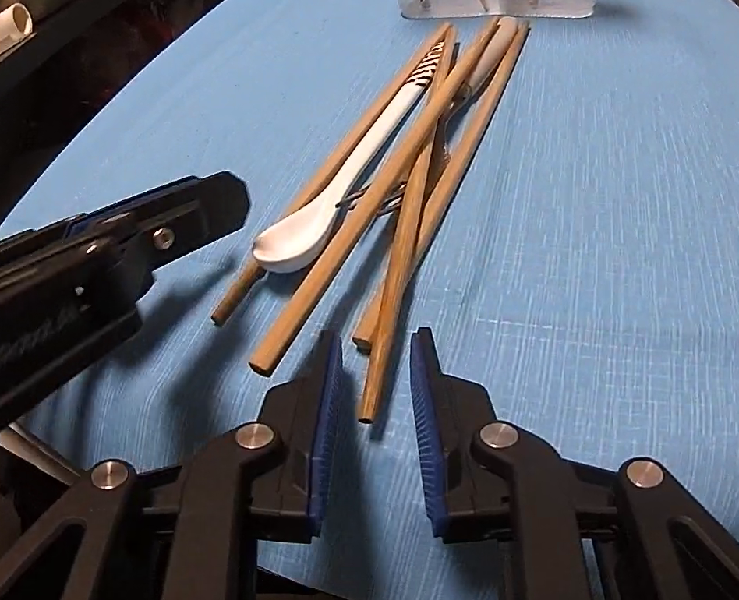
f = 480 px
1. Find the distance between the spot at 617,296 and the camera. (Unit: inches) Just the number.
5.2
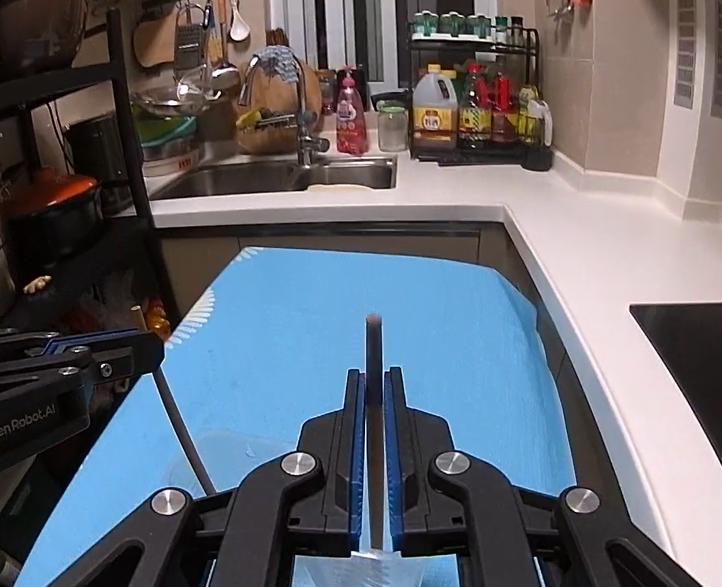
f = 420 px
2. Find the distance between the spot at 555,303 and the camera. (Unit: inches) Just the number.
20.8
